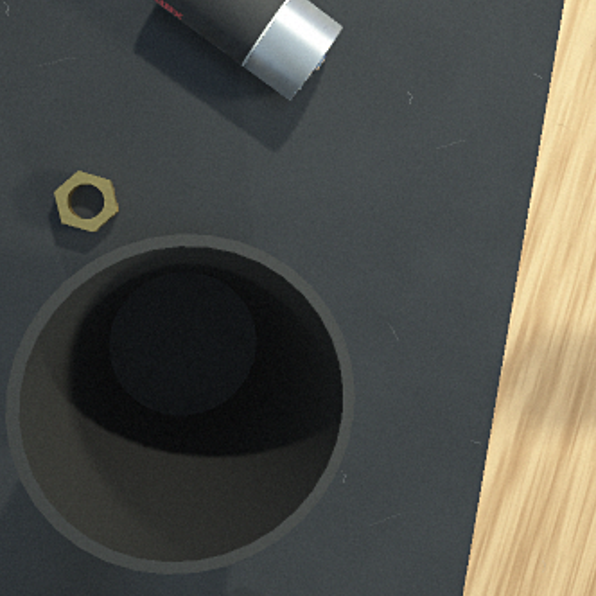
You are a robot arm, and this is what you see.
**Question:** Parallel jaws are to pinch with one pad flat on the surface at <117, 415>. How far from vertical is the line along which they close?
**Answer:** 83°

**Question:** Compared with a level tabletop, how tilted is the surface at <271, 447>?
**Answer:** 83°

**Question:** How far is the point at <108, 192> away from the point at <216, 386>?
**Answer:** 3.2 inches

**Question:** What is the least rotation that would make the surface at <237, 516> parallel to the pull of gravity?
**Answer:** 7°

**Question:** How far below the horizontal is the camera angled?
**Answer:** 81°

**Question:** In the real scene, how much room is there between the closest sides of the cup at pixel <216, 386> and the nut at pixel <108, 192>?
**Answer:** 0.8 inches

